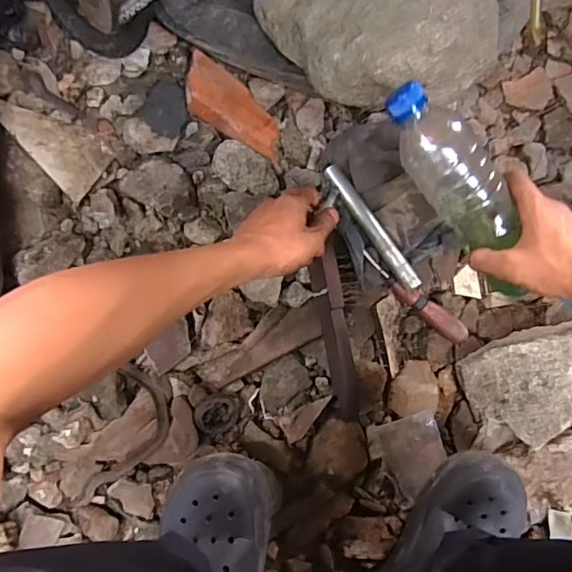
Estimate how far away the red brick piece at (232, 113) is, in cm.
60.0
